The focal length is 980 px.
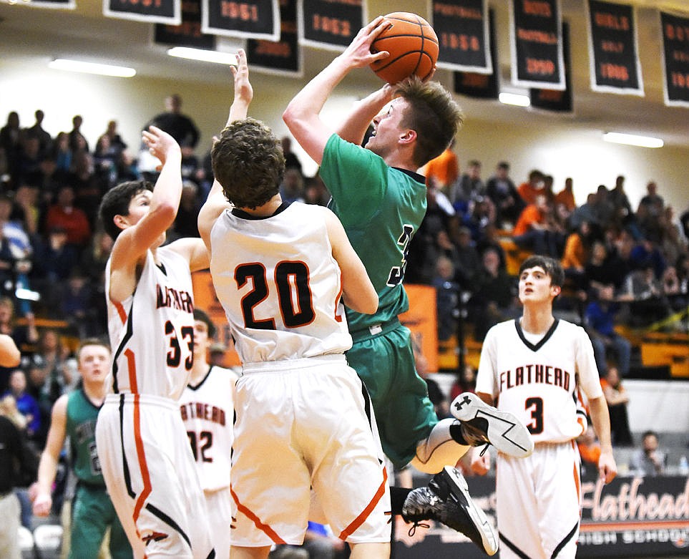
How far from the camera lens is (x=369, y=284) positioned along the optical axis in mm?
3768

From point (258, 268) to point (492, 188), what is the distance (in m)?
13.6

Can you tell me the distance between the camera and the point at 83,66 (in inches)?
650

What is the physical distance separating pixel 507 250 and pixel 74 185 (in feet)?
23.1

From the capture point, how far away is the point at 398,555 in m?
9.49

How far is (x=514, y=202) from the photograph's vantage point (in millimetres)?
16969

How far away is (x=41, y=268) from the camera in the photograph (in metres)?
11.4

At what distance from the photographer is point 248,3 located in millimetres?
10516

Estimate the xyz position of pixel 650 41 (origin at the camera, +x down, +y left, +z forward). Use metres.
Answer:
(-3.81, -4.88, 15.62)

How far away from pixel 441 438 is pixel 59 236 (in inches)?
336

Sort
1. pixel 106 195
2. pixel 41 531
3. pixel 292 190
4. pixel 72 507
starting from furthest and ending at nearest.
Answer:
pixel 292 190 > pixel 41 531 > pixel 72 507 > pixel 106 195

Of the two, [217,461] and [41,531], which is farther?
[41,531]

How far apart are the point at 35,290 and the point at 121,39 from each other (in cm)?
642

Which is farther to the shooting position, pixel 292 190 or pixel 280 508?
pixel 292 190

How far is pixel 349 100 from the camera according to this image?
18188 millimetres

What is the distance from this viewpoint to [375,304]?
3.81 metres

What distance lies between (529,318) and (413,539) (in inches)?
162

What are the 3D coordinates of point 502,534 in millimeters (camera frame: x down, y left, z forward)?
(1588, -986, 6098)

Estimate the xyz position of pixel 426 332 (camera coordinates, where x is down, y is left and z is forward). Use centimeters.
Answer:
(66, -103, 1222)

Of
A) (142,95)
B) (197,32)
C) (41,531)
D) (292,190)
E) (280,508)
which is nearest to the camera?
(280,508)

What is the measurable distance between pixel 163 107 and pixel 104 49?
1.65m

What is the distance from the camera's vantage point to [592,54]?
1207 cm

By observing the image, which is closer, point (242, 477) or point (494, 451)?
point (242, 477)
